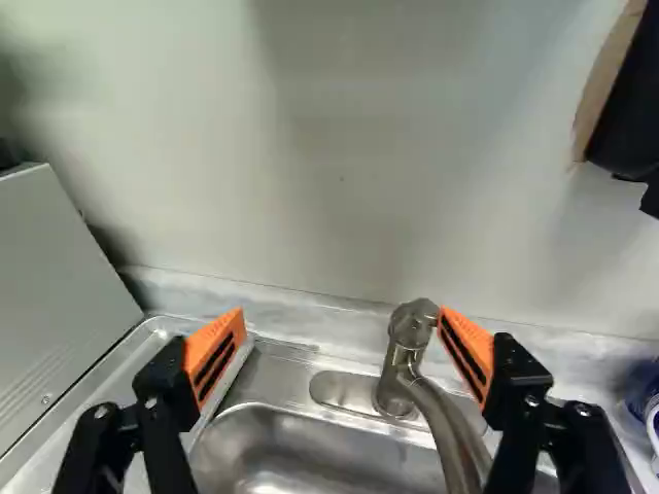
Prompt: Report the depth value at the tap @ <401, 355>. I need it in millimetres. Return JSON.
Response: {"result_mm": 275}

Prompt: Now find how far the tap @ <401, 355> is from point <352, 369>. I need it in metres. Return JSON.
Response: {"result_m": 0.155}

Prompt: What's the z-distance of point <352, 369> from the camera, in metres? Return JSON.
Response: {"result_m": 0.403}

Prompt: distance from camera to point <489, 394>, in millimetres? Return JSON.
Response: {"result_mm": 117}

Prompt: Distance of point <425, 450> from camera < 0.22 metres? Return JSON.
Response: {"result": false}

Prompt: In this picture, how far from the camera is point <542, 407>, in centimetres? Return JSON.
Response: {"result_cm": 10.1}

